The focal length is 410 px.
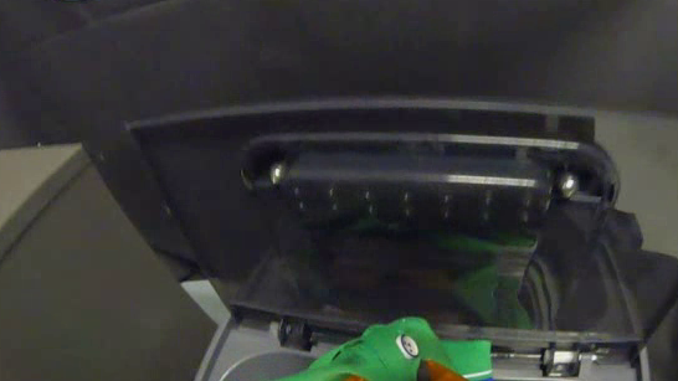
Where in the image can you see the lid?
[448, 217]

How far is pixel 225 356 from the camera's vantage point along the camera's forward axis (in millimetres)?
339

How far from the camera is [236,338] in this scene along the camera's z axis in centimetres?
35.1

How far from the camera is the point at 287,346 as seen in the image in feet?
1.082

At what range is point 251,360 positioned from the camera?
1.069 feet
